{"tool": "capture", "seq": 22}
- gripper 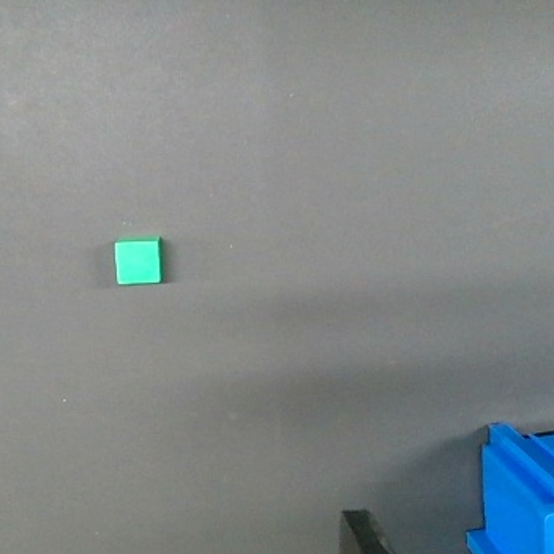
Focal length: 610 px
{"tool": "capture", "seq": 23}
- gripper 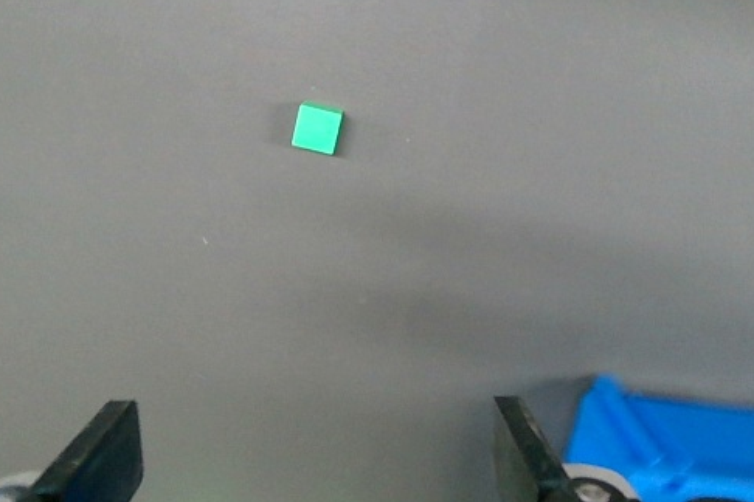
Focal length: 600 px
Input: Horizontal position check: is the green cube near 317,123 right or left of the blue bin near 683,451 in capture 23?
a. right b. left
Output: b. left
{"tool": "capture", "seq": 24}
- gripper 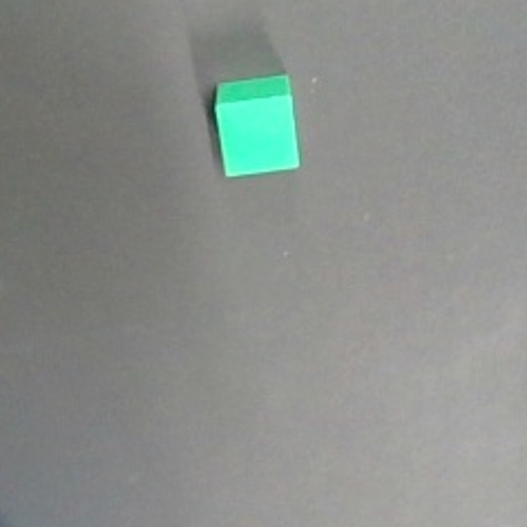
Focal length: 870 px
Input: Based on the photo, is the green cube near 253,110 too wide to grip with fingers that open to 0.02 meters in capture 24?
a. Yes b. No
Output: a. Yes
